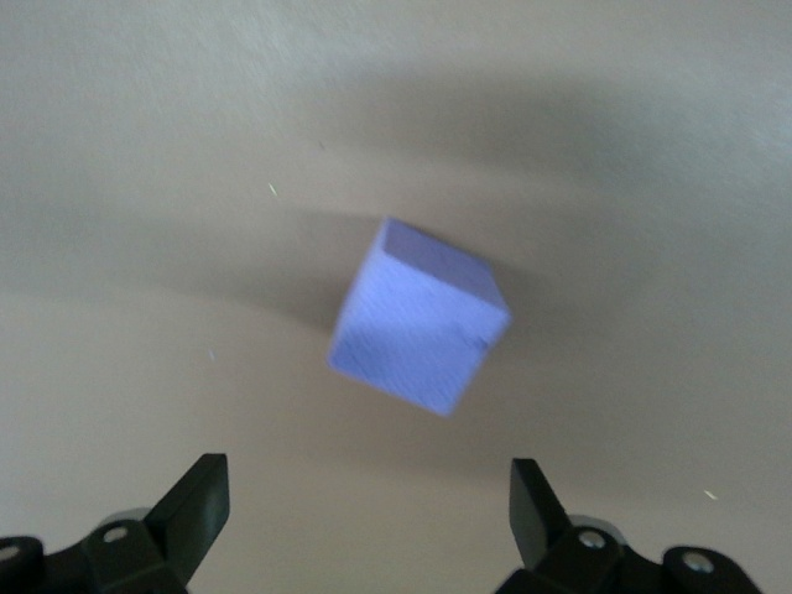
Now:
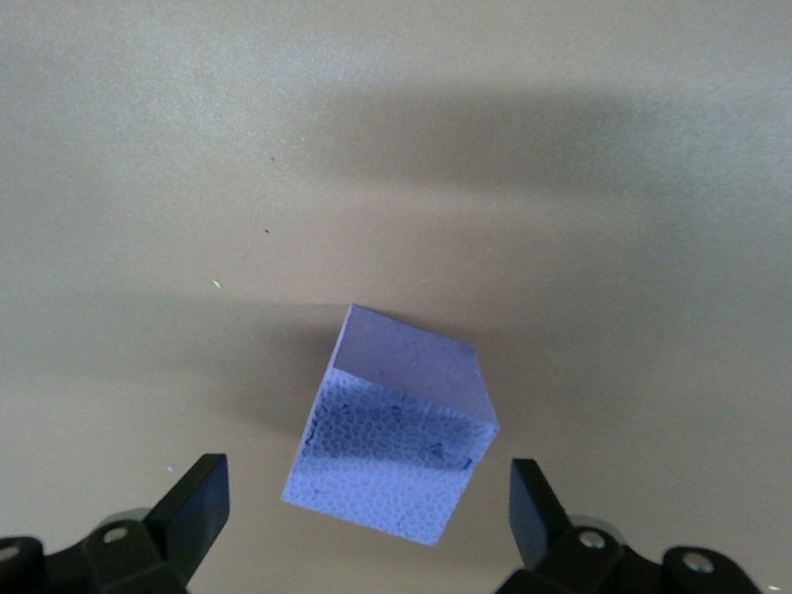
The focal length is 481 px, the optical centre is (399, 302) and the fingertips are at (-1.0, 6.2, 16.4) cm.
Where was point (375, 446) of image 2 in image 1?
[406, 320]
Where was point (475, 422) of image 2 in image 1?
[491, 309]
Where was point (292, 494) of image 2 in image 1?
[335, 360]
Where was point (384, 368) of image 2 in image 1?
[417, 260]
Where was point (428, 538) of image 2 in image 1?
[442, 409]
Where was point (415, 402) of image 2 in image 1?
[442, 287]
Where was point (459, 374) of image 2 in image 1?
[477, 277]
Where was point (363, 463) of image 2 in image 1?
[394, 335]
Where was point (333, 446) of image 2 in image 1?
[371, 317]
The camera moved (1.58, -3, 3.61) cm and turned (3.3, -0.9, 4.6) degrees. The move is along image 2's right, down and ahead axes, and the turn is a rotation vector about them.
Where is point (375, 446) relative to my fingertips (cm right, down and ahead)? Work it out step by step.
In image 1: (406, 320)
Lens distortion: small
With the camera's turn undone = (406, 320) rotated by (-3.3, 0.9, -4.6) degrees = (416, 347)
Disparity in y = 347 − 446 = -99 px
Pixels from centre = 347 − 302 = 45 px
Depth = (focal length × move down − pixels from centre × move ahead) / disparity = (481 × (-3) − 45 × 3.61) / (-99) = (-1443 − 162.45) / (-99) = -1605.45 / (-99) = 16.2 cm
Right of the camera = (x − centre x) × depth / focal length = (375 − 399) × 16.2 / 481 = -0.8 cm
Down from the camera = (y − centre y) × depth / focal length = (446 − 302) × 16.2 / 481 = 4.8 cm
Offset = (right, down, depth) − fingertips = (-0.8, 4.8, 16.2) − (-1.0, 6.2, 16.4) = (0.2, -1.4, -0.2) cm
Between the fingers? maybe
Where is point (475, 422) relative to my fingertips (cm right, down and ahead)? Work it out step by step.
In image 1: (491, 309)
Lens distortion: small
With the camera's turn undone = (491, 309) rotated by (-3.3, 0.9, -4.6) degrees = (500, 329)
Disparity in y = 329 − 422 = -93 px
Pixels from centre = 329 − 302 = 27 px
Depth = (focal length × move down − pixels from centre × move ahead) / disparity = (481 × (-3) − 27 × 3.61) / (-93) = (-1443 − 97.47) / (-93) = -1540.47 / (-93) = 16.6 cm
Right of the camera = (x − centre x) × depth / focal length = (475 − 399) × 16.6 / 481 = 2.6 cm
Down from the camera = (y − centre y) × depth / focal length = (422 − 302) × 16.6 / 481 = 4.1 cm
Offset = (right, down, depth) − fingertips = (2.6, 4.1, 16.6) − (-1.0, 6.2, 16.4) = (3.6, -2.1, 0.2) cm
Between the fingers? no
